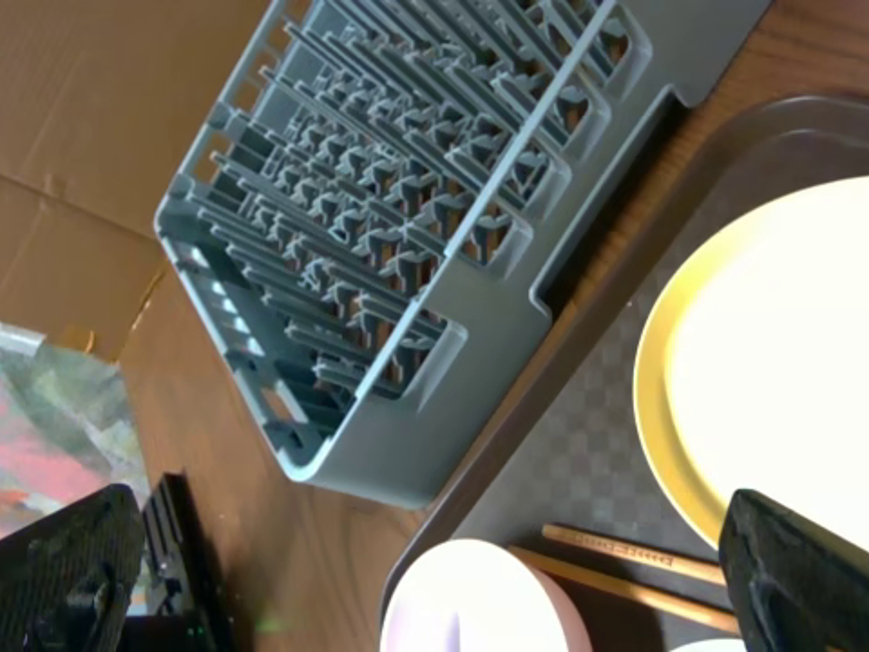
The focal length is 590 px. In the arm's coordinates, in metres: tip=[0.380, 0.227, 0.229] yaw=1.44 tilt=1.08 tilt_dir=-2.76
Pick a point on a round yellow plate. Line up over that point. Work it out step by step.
Round yellow plate: at (821, 364)
Going straight down, the gripper lands at: (793, 580)
Offset right in the image: about 0.033 m
Offset up in the image: about 0.090 m
Image right, in the arm's axes = (cos(yaw), sin(yaw)) = (cos(1.44), sin(1.44)) = (0.130, 0.991)
Image up, in the arm's axes = (-sin(yaw), cos(yaw)) = (-0.991, 0.130)
Move = offset right * image right + offset up * image up = 0.033 * (0.130, 0.991) + 0.090 * (-0.991, 0.130) = (-0.085, 0.044) m
New position = tip + move = (0.380, 0.227) + (-0.085, 0.044) = (0.295, 0.271) m
Length of the move = sqrt((-0.085)^2 + 0.044^2) = 0.096 m
Lined up before the move (within 0.02 m)? 0.096 >= 0.02, so no
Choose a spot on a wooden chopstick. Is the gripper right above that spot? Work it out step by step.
Wooden chopstick: at (620, 549)
Going straight down, the gripper lands at: (793, 580)
Offset right in the image: about -0.076 m
Offset up in the image: about 0.016 m
Image right, in the arm's axes = (cos(yaw), sin(yaw)) = (cos(1.44), sin(1.44)) = (0.130, 0.991)
Image up, in the arm's axes = (-sin(yaw), cos(yaw)) = (-0.991, 0.130)
Move = offset right * image right + offset up * image up = -0.076 * (0.130, 0.991) + 0.016 * (-0.991, 0.130) = (-0.026, -0.073) m
New position = tip + move = (0.380, 0.227) + (-0.026, -0.073) = (0.354, 0.154) m
Length of the move = sqrt((-0.026)^2 + (-0.073)^2) = 0.077 m
Lined up (within 0.02 m)? 0.077 >= 0.02, so no
